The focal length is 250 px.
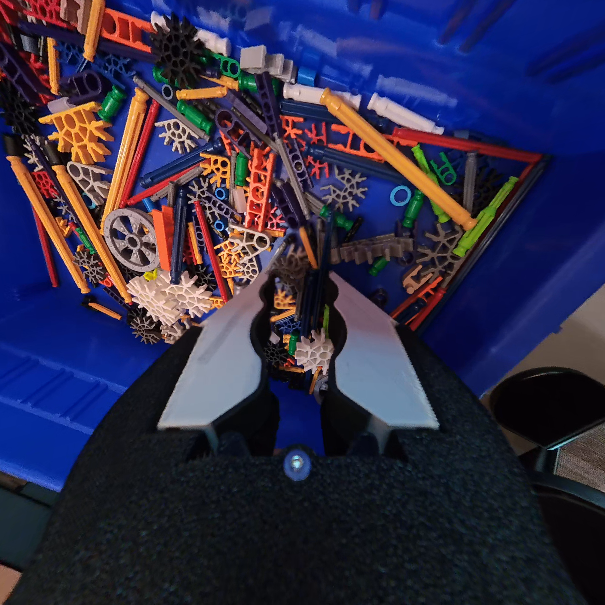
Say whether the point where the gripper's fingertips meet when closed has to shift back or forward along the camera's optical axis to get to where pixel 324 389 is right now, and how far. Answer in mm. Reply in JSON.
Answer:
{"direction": "forward", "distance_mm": 32}

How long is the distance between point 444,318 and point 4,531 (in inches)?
19.41

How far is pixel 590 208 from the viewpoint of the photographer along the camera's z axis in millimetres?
83

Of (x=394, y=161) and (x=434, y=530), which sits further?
(x=394, y=161)

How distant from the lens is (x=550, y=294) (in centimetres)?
8.9

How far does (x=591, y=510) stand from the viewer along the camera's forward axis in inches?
3.98

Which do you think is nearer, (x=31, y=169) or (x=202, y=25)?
(x=202, y=25)

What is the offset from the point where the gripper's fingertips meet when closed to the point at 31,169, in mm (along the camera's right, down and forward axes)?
(-163, -64, 1)

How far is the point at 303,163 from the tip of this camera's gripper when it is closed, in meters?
0.06

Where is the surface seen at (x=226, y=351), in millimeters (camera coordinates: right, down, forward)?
(-25, 16, 83)

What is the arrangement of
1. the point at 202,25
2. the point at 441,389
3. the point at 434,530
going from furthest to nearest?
the point at 202,25 → the point at 441,389 → the point at 434,530

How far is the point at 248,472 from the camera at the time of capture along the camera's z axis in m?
0.05

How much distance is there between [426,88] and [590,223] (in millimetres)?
70

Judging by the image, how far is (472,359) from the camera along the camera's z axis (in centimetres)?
11.0

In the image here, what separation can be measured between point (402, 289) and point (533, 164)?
0.08 metres

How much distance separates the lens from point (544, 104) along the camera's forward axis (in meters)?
0.07

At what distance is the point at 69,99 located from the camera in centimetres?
12.5

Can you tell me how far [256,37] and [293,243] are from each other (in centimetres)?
8.0

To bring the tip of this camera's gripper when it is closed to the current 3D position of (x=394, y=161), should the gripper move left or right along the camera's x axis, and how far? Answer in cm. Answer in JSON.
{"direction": "right", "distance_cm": 3.9}

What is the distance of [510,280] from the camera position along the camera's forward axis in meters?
0.10

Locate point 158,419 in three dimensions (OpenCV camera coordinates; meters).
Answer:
(-0.036, 0.029, 0.063)

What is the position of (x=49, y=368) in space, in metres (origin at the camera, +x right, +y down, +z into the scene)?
(-0.159, 0.042, 0.160)

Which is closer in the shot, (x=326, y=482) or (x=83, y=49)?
(x=326, y=482)

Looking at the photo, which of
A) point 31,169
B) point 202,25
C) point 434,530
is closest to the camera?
point 434,530

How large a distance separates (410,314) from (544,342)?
0.279 ft

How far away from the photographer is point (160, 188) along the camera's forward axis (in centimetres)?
14.0

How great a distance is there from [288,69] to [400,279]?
0.360 ft
